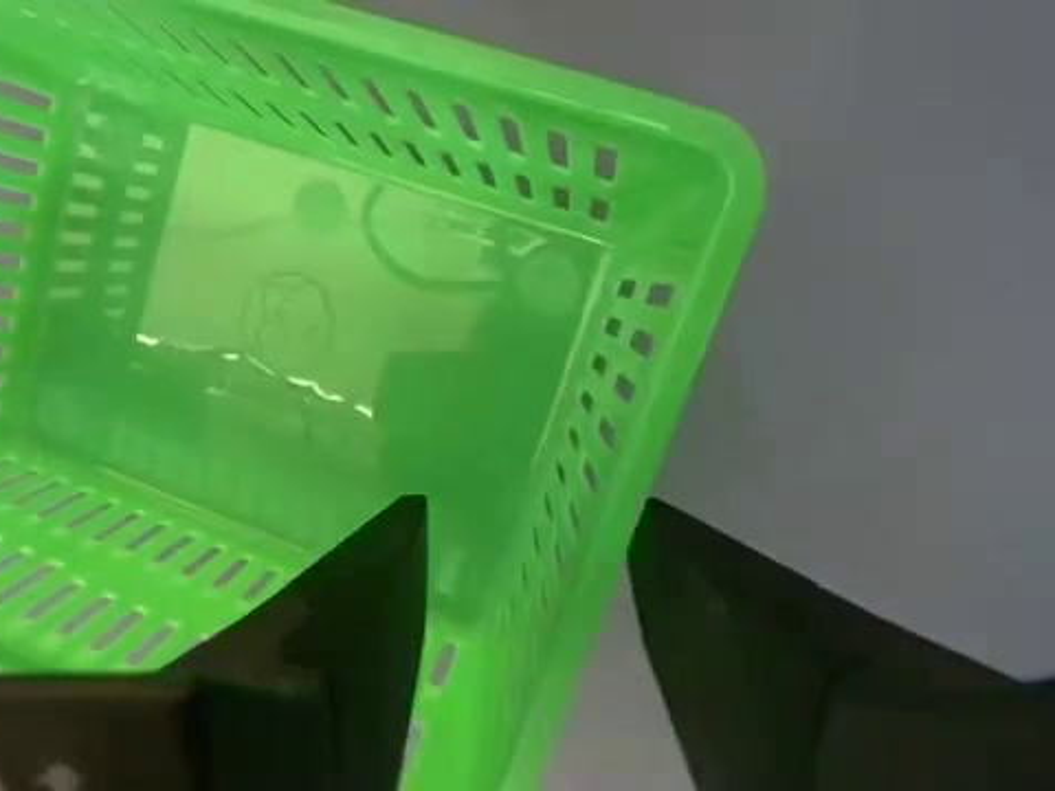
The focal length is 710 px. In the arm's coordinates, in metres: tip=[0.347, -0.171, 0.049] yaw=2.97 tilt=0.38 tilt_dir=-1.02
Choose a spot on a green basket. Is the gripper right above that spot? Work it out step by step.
Green basket: pixel (198, 330)
Spot straight below the gripper: (554, 494)
Error right in the image ≈ -0.092 m
Error up in the image ≈ 0.033 m
Image right, in the arm's axes = (cos(yaw), sin(yaw)) = (cos(2.97), sin(2.97)) = (-0.985, 0.171)
Image up, in the arm's axes = (-sin(yaw), cos(yaw)) = (-0.171, -0.985)
Move = error right × image right + error up × image up = -0.092 × (-0.985, 0.171) + 0.033 × (-0.171, -0.985) = (0.085, -0.048) m
Target = tip + move = (0.347, -0.171) + (0.085, -0.048) = (0.432, -0.219) m
Length of the move = √(0.085² + (-0.048)²) = 0.098 m
Lined up (within 0.02 m)? 0.098 ≥ 0.02, so no
